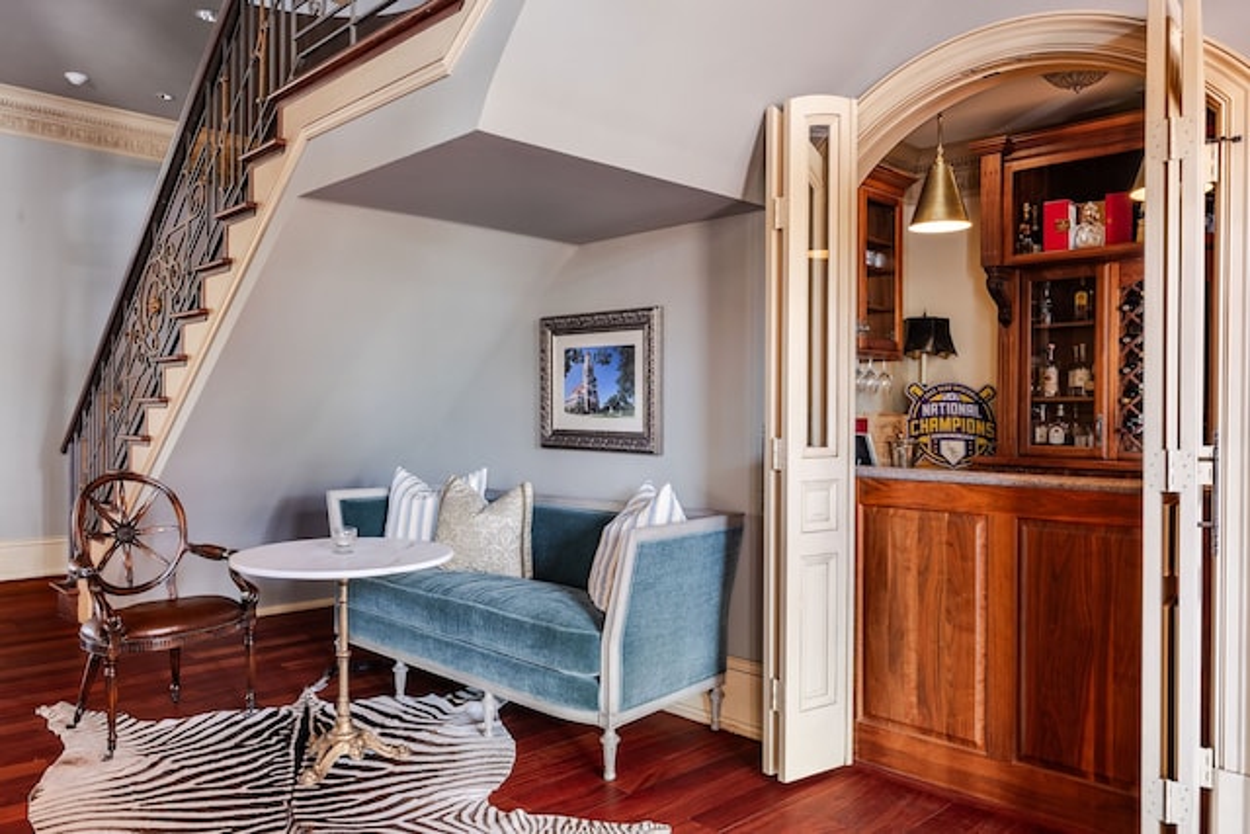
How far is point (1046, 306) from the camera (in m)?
4.55
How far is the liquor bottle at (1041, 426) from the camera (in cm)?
450.0
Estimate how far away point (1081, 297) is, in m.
4.46
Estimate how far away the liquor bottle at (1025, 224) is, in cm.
454.7
